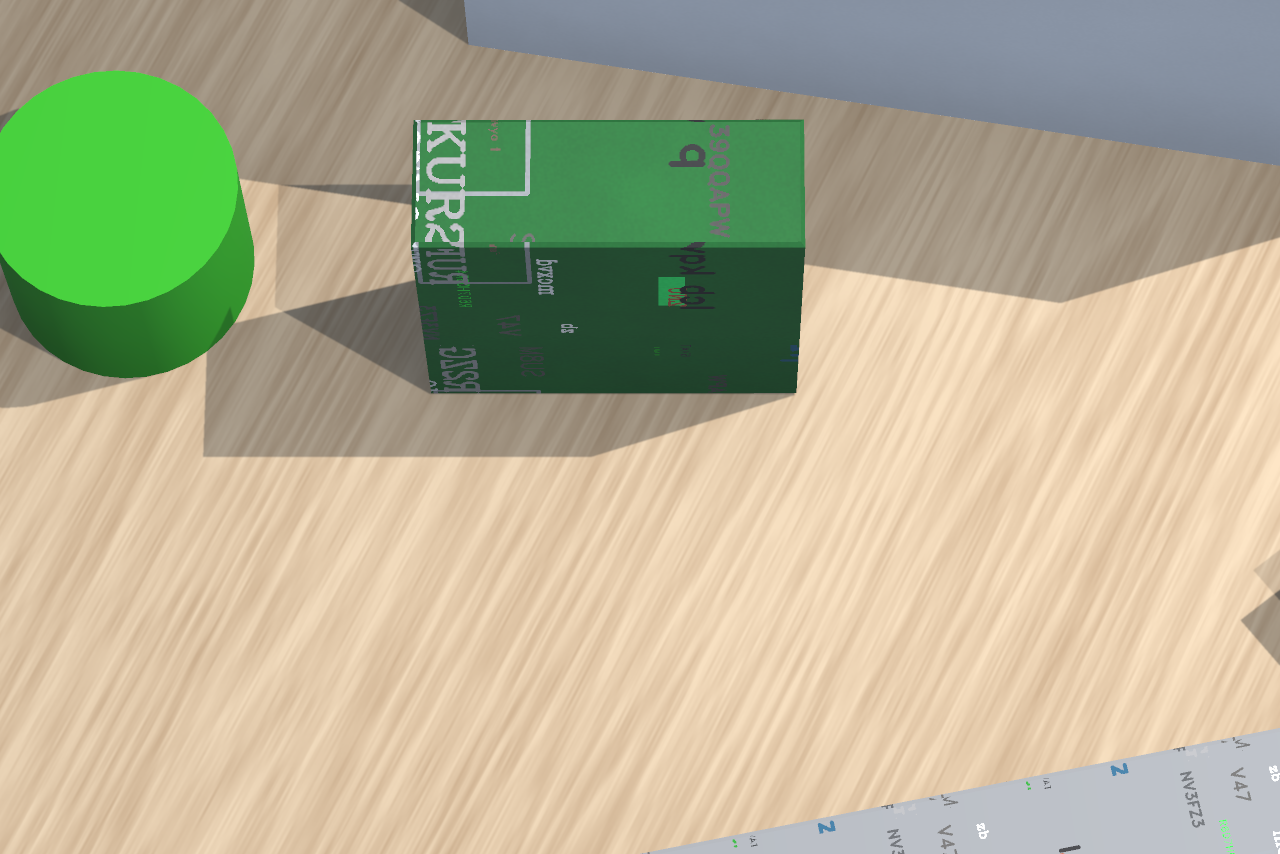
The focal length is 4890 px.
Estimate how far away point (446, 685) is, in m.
0.958
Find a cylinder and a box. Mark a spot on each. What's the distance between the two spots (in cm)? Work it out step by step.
Cylinder: at (122, 224), depth: about 95.0 cm
Box: at (609, 254), depth: about 90.8 cm
Gap across the image: about 9.5 cm
Depth gap = 95.0 - 90.8 = 4.2 cm
Straight-line distance = sqrt(gap across the image^2 + depth gap^2) = sqrt(9.5^2 + 4.2^2) = 10.4 cm
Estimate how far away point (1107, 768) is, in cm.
92.3
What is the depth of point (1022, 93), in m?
0.982
